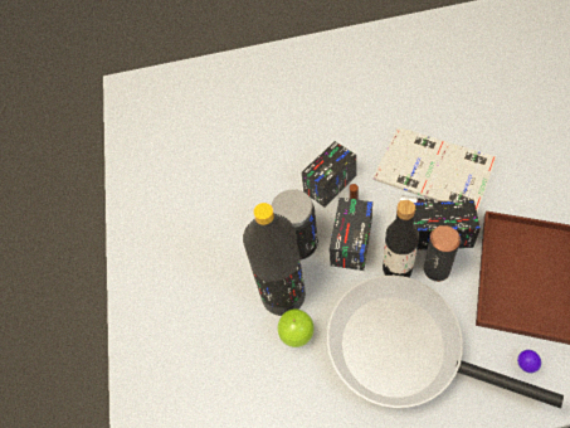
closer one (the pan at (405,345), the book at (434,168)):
the pan
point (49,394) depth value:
185.5 centimetres
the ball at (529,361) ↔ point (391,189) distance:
44.4 centimetres
